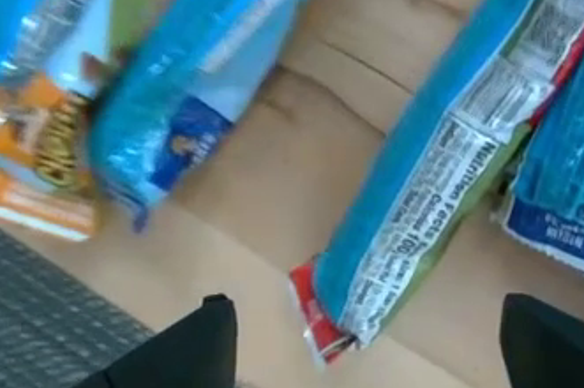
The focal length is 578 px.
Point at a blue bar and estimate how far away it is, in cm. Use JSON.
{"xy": [429, 203], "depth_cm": 15.1}
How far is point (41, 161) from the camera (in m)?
0.17
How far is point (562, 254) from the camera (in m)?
0.15
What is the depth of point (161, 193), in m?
0.17
